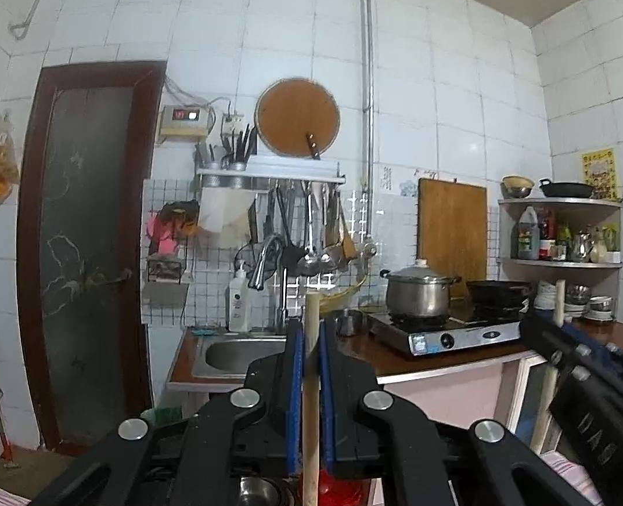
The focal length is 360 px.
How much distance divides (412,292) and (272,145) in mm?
797

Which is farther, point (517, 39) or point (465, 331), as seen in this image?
point (517, 39)

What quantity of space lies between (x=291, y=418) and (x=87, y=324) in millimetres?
1578

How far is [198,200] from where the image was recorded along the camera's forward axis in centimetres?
127.7

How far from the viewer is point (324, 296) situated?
145.6cm

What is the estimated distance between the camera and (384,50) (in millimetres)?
1551

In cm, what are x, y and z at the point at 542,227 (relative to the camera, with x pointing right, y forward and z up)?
(121.4, 160.4, 12.4)

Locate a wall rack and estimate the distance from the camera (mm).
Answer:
(291, 171), 1404 mm

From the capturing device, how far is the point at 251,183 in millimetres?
1357

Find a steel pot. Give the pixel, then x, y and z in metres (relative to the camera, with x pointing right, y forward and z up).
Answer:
[418, 293], at (0.365, 1.188, -0.141)

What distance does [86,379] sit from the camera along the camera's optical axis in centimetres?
130.6

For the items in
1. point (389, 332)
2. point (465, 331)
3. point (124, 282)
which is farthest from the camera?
point (124, 282)

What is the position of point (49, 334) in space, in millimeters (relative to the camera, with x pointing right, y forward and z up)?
(-1160, 1254, -372)

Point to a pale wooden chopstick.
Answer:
(310, 482)

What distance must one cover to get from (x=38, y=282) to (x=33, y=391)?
1.795 ft

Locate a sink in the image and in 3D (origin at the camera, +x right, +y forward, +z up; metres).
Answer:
[241, 354], at (-0.227, 1.116, -0.330)

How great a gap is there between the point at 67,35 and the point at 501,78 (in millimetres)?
2380

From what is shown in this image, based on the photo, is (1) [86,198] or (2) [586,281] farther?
(2) [586,281]

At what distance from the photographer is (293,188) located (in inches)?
55.62

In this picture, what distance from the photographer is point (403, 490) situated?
0.169 feet

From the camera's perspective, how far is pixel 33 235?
1214 mm
